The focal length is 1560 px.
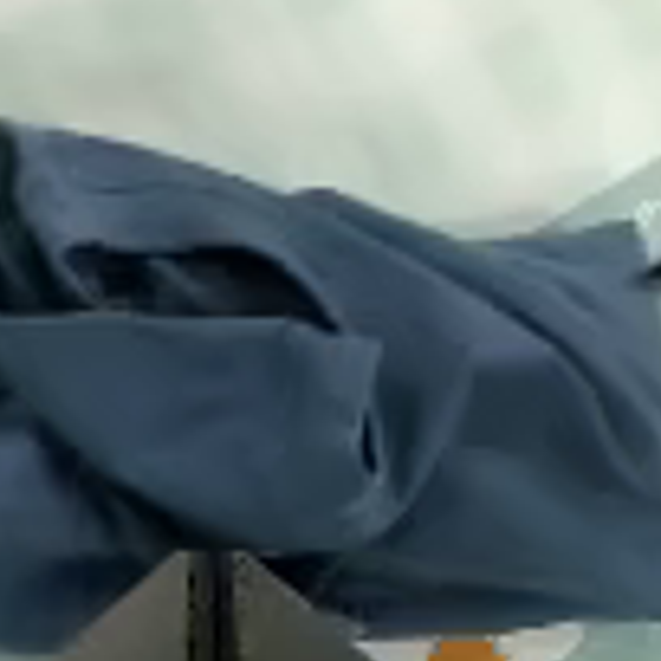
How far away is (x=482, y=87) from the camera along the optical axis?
64.7 centimetres

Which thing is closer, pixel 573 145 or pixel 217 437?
pixel 217 437

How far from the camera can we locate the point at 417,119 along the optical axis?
624mm

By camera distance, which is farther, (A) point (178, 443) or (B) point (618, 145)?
(B) point (618, 145)

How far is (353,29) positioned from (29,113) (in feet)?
0.483

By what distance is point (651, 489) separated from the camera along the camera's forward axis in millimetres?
614

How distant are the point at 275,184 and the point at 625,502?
18.3 cm

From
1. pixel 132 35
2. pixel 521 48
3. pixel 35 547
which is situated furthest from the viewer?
pixel 521 48

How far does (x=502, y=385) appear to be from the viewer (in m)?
0.559

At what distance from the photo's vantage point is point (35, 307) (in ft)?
1.617

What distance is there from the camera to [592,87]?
681mm

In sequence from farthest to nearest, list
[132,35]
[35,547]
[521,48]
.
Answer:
1. [521,48]
2. [132,35]
3. [35,547]

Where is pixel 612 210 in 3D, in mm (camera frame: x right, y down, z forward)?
(120, -51, 673)

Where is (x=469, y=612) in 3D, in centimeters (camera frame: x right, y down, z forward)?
(5.1, 10.4, 57.7)

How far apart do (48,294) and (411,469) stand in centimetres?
13.5

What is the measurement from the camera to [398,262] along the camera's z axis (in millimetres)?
541

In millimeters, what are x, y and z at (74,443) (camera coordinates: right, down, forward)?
(-78, 34, 469)

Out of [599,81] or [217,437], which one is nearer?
[217,437]

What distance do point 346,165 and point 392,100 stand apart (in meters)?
0.038

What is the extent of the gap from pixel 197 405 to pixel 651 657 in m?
0.250

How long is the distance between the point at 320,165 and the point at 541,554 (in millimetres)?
167

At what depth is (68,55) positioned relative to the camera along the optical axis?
54.5 centimetres

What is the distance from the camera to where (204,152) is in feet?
1.857
